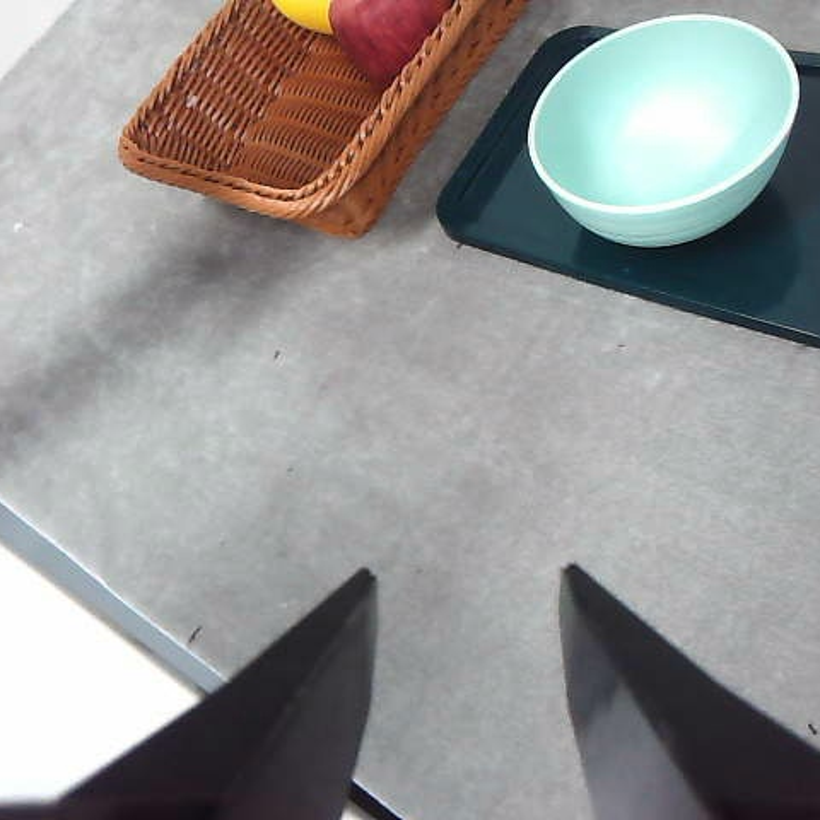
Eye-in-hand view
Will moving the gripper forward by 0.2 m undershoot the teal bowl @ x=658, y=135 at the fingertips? Yep
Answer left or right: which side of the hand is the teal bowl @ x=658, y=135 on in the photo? Right
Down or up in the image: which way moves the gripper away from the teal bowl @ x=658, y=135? Down
